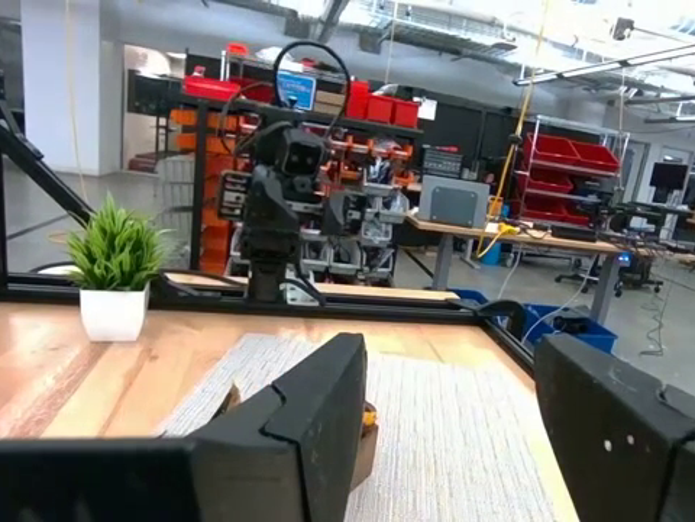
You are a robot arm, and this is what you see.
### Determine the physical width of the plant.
4.0 inches

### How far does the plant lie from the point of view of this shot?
21.3 inches

